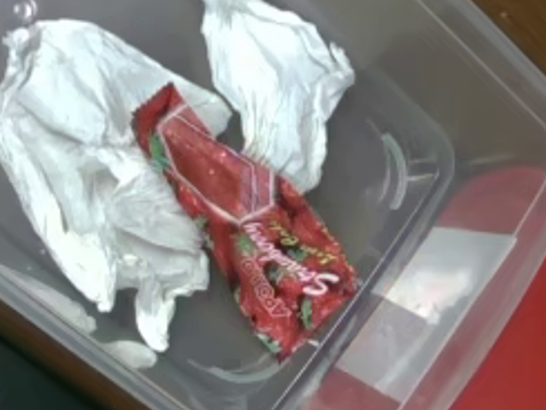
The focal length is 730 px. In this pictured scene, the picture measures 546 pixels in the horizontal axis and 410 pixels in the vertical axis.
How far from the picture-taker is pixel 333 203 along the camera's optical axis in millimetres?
361

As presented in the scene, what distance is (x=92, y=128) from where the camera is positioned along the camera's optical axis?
308mm

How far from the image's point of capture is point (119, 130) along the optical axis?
12.17 inches

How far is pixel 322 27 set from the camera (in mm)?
358

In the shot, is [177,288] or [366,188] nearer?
[177,288]

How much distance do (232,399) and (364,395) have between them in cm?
7.4

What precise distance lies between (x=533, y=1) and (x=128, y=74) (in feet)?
0.777

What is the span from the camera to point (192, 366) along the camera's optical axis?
335 millimetres

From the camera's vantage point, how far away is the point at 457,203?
1.123ft

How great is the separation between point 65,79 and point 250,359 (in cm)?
15.3

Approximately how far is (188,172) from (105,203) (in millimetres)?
37

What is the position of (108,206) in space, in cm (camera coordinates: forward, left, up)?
(30.4, 6.9, -0.1)

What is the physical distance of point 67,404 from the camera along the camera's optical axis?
0.321 metres

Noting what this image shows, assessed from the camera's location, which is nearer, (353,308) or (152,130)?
(152,130)

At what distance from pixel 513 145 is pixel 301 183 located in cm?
9.5

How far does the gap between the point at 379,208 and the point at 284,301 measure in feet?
0.234

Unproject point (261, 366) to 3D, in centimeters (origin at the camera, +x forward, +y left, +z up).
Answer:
(34.4, 0.5, -7.7)

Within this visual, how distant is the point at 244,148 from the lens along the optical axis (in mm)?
331

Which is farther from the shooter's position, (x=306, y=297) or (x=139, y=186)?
(x=306, y=297)

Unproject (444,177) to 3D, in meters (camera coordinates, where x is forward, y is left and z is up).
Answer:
(0.371, -0.088, 0.014)

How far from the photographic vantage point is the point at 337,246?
1.131ft
